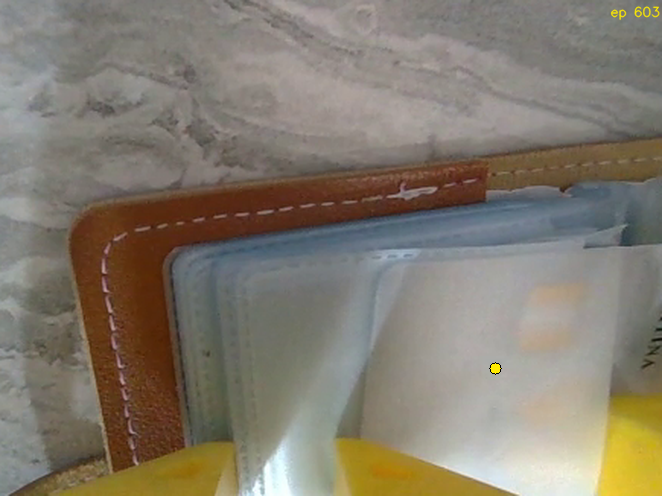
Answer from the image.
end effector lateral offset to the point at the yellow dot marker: Right: 1.2 inches
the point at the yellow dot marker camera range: 3.5 inches
